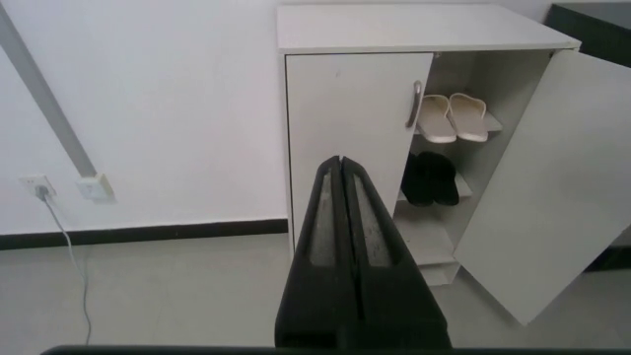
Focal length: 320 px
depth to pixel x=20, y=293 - 90.0 cm
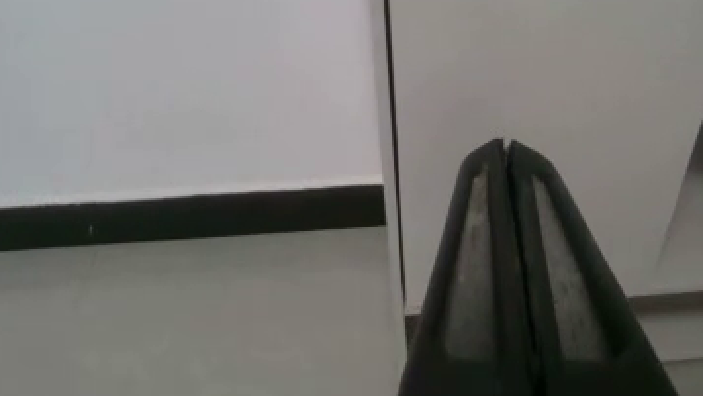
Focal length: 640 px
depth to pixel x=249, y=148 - 73.0 cm
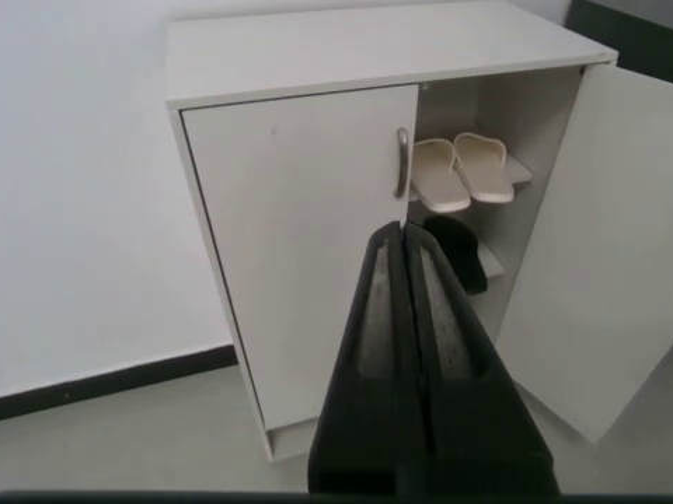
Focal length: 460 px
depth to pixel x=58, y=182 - 65.4 cm
